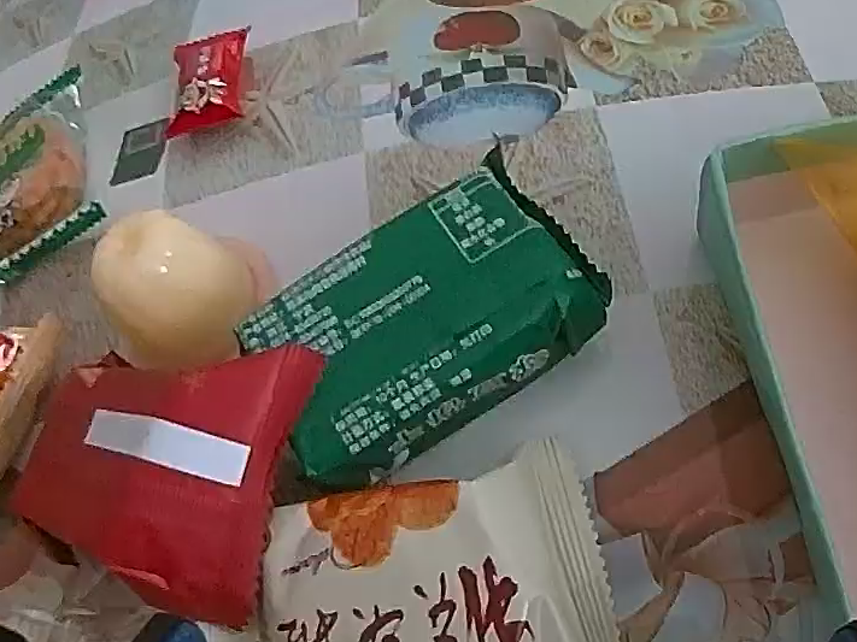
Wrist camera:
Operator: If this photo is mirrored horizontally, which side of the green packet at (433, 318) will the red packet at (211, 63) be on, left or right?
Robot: right
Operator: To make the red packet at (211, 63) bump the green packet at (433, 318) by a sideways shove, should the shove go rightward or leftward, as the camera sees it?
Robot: rightward
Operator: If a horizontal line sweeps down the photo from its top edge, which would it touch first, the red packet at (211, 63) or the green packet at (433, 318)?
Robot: the red packet
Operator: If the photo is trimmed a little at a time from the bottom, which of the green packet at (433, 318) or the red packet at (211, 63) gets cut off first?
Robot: the green packet
